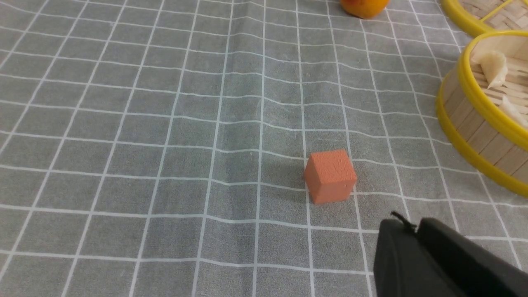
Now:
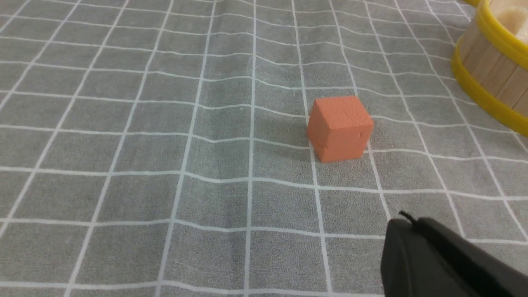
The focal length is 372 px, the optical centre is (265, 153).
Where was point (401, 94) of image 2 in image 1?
[387, 135]
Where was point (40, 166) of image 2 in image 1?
[95, 209]
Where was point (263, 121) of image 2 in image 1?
[269, 165]
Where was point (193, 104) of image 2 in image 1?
[211, 149]
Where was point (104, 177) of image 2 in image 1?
[145, 219]
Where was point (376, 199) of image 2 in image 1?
[356, 238]
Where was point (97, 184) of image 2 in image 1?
[140, 225]
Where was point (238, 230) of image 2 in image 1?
[247, 266]
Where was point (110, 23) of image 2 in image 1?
[138, 62]
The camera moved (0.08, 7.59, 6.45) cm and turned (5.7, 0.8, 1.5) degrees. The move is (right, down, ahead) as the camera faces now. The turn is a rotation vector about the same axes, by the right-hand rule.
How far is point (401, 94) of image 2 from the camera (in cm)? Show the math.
In image 1: (387, 135)
Lens distortion: small
Corrected for the turn = (387, 135) rotated by (-5.7, -0.8, -1.5) degrees = (381, 169)
Disparity in y = 169 - 94 = 75 px
Pixels from centre = 169 - 153 = 16 px
Depth = (focal length * move down - pixels from centre * move ahead) / disparity = (372 * 7.59 - 16 * 6.45) / 75 = (2823.48 - 103.2) / 75 = 2720.28 / 75 = 36.3 cm
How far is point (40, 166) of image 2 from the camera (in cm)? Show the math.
In image 1: (95, 209)
Lens distortion: small
Corrected for the turn = (95, 209) rotated by (-5.7, -0.8, -1.5) degrees = (87, 253)
Disparity in y = 253 - 166 = 87 px
Pixels from centre = 253 - 153 = 100 px
Depth = (focal length * move down - pixels from centre * move ahead) / disparity = (372 * 7.59 - 100 * 6.45) / 87 = (2823.48 - 645) / 87 = 2178.48 / 87 = 25.0 cm
